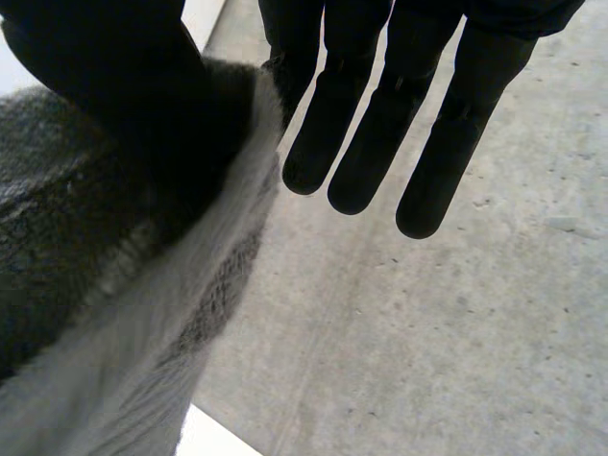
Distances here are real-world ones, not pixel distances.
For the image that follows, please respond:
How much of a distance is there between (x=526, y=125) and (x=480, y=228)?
19.0 cm

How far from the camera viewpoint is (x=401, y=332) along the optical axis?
25.61 inches

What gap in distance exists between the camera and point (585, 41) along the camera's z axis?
0.62 meters

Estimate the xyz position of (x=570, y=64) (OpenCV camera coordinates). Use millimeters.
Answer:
(438, -269, 619)

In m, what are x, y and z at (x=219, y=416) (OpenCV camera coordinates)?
(-0.170, 0.378, 0.756)

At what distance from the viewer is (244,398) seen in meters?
0.74

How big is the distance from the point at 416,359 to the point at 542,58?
552 mm

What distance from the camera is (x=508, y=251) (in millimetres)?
607

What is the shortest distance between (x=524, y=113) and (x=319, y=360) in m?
0.56

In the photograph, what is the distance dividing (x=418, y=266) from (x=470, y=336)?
0.14 meters

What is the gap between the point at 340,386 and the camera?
674 millimetres

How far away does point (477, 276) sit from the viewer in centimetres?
61.8

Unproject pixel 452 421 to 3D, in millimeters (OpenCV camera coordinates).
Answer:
(234, 305, 594)

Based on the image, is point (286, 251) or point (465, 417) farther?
point (286, 251)

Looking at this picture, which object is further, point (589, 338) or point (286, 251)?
point (286, 251)

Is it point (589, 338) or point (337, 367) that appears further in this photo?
point (337, 367)

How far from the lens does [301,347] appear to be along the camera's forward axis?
0.72 metres

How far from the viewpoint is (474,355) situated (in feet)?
1.97

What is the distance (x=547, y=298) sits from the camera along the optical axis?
57.5 cm

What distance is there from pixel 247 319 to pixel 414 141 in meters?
0.48

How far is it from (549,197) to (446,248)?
176 millimetres
